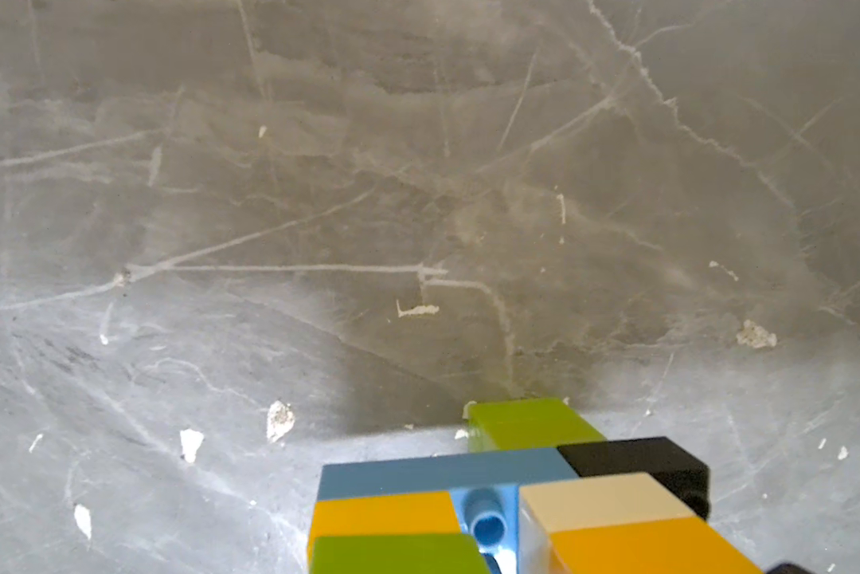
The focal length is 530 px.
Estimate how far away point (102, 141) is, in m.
0.157
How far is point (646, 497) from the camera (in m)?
0.114
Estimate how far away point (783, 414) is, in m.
0.193
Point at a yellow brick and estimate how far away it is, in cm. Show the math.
Pixel: (420, 513)
Edges: (310, 532), (453, 505)
Span in the image = √((453 - 310)² + (532 - 505)²) = 146 px
Real span ≈ 3.1 cm
Distance = focal length × real span / span in the image = 530 × 3.1 / 146 = 11.3 cm
